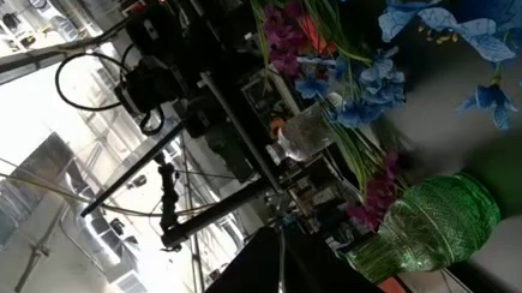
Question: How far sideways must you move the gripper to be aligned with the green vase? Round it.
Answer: 0.15m right.

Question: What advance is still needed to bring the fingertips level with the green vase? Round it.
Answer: 0.19m.

